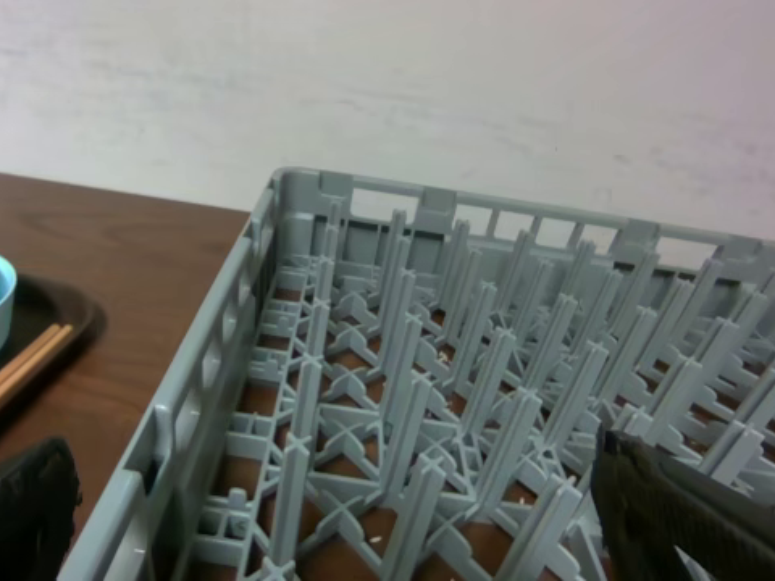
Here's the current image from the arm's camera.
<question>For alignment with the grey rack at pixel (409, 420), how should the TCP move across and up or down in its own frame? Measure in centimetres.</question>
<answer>Right 4.4 centimetres, down 10.4 centimetres</answer>
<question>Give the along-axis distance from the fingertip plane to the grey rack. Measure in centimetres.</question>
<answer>Roughly 14.7 centimetres</answer>
